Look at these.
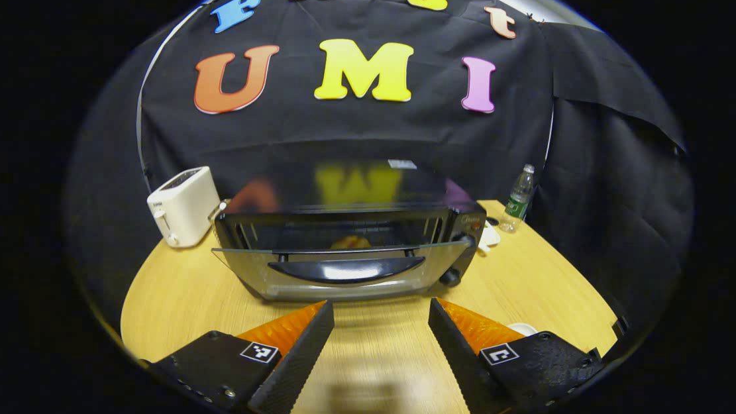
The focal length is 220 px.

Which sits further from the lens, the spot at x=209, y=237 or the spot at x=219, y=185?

the spot at x=219, y=185

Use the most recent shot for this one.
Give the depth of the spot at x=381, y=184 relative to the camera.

28.9 centimeters

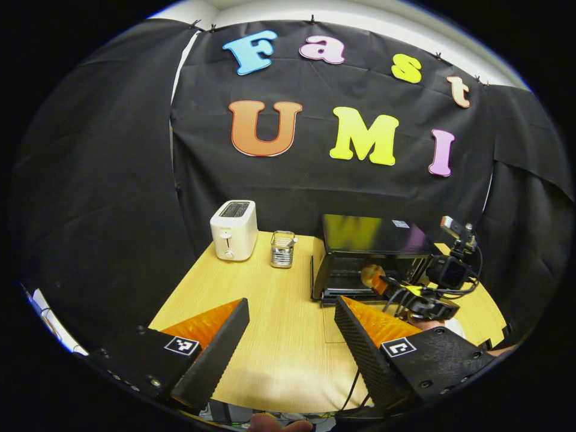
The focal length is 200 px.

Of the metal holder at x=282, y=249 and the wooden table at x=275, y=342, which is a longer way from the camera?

the metal holder

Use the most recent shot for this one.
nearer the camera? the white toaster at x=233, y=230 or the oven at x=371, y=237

the oven

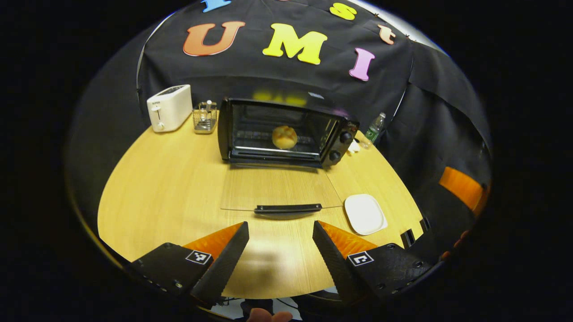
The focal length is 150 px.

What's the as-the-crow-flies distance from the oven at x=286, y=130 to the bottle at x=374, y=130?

44.4 centimeters

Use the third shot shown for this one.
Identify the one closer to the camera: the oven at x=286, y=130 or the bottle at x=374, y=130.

the oven

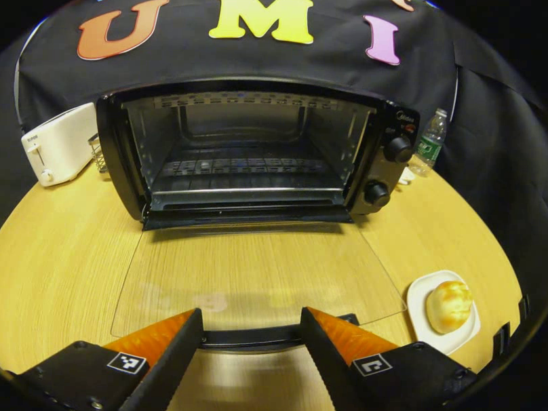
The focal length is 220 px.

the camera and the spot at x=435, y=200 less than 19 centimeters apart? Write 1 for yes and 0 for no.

0

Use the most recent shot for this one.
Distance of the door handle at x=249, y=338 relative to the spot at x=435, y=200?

46.6 centimeters

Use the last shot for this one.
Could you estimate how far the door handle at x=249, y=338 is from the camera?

14.4 centimeters

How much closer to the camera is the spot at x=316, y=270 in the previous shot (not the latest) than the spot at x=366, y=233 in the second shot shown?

27.9 centimeters

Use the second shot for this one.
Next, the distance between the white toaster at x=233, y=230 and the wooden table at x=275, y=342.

38.3 centimeters

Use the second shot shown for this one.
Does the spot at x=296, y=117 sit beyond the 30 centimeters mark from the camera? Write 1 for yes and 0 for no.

1

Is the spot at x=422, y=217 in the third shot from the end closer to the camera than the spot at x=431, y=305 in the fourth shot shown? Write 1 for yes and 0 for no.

0

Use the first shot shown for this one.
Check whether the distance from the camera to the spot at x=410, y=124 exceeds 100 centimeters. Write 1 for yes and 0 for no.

0

